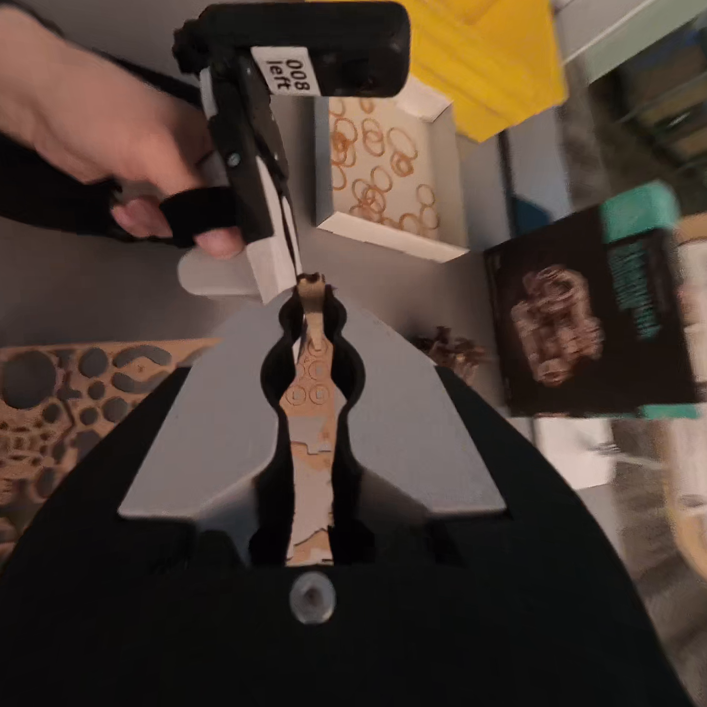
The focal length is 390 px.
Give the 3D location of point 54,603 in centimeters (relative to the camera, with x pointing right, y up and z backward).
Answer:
(-4.1, -3.4, -5.2)

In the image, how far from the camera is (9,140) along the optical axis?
198mm

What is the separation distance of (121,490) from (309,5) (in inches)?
8.99

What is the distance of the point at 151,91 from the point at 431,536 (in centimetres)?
22.1

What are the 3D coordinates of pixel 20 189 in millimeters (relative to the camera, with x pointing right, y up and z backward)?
(-194, 96, -203)

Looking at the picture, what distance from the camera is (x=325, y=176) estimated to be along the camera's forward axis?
1.068 feet

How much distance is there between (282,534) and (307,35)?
0.957 feet

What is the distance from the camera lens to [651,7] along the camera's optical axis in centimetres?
246.6

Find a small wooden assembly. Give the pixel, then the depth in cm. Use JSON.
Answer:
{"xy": [449, 353], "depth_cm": 35.9}

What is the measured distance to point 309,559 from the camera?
0.957 feet

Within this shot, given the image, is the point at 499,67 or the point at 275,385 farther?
the point at 499,67

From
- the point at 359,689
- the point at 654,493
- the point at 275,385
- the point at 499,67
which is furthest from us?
the point at 654,493

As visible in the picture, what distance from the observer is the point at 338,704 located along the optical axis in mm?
45

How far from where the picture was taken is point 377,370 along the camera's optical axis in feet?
0.32

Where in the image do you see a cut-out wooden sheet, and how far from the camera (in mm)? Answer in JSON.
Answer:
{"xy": [64, 393], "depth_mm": 210}

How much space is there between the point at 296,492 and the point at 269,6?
29.8cm

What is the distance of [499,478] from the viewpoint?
0.07 metres

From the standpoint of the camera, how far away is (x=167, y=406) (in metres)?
0.08
